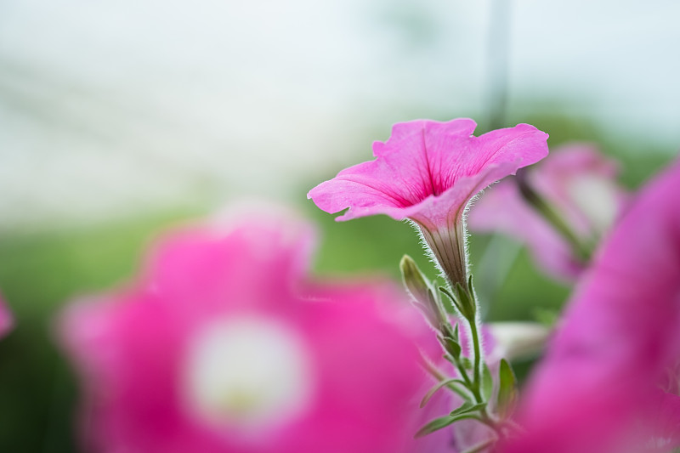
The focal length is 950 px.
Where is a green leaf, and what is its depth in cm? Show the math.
Pixel: (441, 423)
Edges: (414, 436), (472, 414)
Apparent span = sqrt((472 - 414)^2 + (436 - 414)^2) = 62 px
Physical span: about 1.5 cm
Depth = focal length * physical span / apparent span = 950 * 1.5 / 62 = 23.0 cm
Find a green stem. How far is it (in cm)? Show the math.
Pixel: (477, 360)
Edges: (475, 301), (478, 402)
Apparent span = sqrt((478 - 475)^2 + (402 - 301)^2) = 101 px
Physical span: about 2.6 cm
Depth = focal length * physical span / apparent span = 950 * 2.6 / 101 = 24.5 cm
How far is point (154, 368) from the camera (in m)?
0.18
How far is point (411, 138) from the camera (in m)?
0.24
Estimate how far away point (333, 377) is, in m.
0.18
